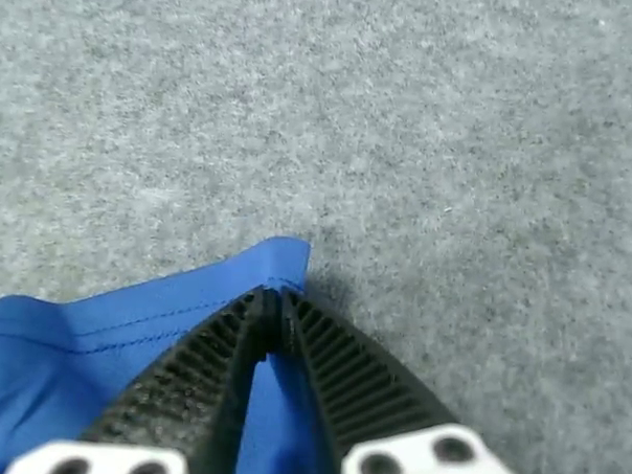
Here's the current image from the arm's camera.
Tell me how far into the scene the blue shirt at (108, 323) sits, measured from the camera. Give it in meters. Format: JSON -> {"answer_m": 0.138}
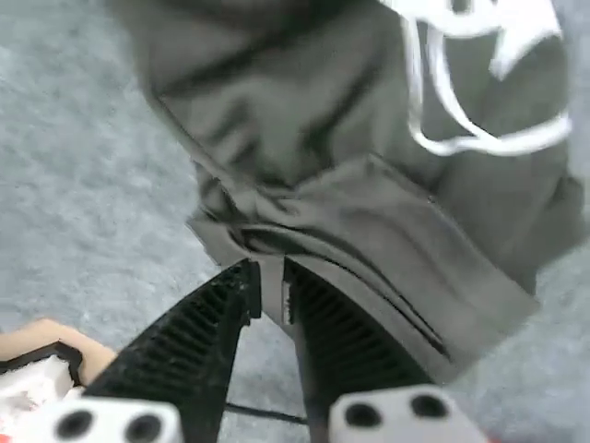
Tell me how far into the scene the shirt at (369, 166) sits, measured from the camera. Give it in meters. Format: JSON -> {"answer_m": 0.170}
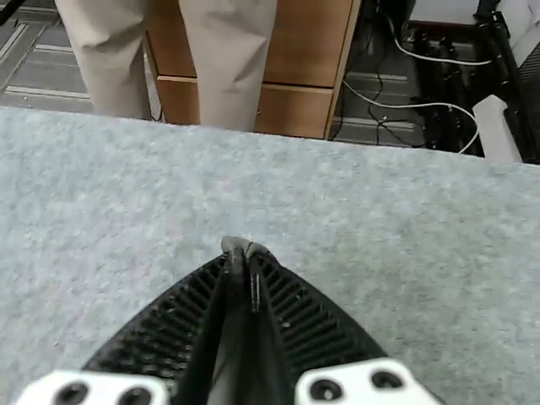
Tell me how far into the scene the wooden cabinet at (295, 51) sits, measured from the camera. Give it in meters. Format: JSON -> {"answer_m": 0.907}
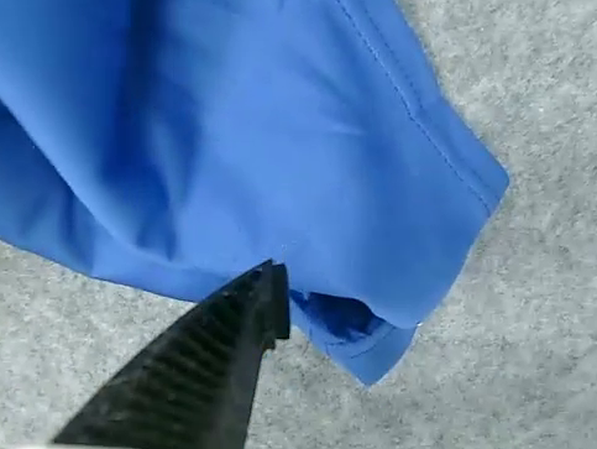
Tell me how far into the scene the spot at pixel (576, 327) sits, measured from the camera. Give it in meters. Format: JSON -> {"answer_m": 0.227}
